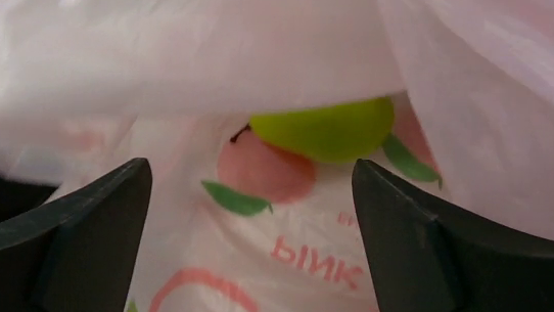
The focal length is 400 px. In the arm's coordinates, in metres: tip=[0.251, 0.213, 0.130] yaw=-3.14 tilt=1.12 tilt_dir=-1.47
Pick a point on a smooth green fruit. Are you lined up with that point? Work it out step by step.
Smooth green fruit: at (339, 133)
Where the gripper would land if it went straight down: (292, 189)
Offset right in the image ~ 0.033 m
Offset up in the image ~ 0.028 m
Image right, in the arm's axes = (cos(yaw), sin(yaw)) = (cos(-3.14), sin(-3.14)) = (-1.000, -0.002)
Image up, in the arm's axes = (-sin(yaw), cos(yaw)) = (0.002, -1.000)
Move = offset right * image right + offset up * image up = 0.033 * (-1.000, -0.002) + 0.028 * (0.002, -1.000) = (-0.033, -0.028) m
Goal = tip + move = (0.251, 0.213) + (-0.033, -0.028) = (0.218, 0.185) m
Length of the move = sqrt((-0.033)**2 + (-0.028)**2) = 0.043 m
Lined up (within 0.02 m)? 0.043 >= 0.02, so no
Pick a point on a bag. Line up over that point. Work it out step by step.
Bag: at (119, 11)
Where the gripper would land if it went straight down: (292, 189)
Offset right in the image ~ -0.140 m
Offset up in the image ~ 0.148 m
Image right, in the arm's axes = (cos(yaw), sin(yaw)) = (cos(-3.14), sin(-3.14)) = (-1.000, -0.002)
Image up, in the arm's axes = (-sin(yaw), cos(yaw)) = (0.002, -1.000)
Move = offset right * image right + offset up * image up = -0.140 * (-1.000, -0.002) + 0.148 * (0.002, -1.000) = (0.140, -0.148) m
Goal = tip + move = (0.251, 0.213) + (0.140, -0.148) = (0.391, 0.065) m
Length of the move = sqrt(0.140**2 + (-0.148)**2) = 0.204 m
Lined up already (within 0.02 m)? 0.204 >= 0.02, so no
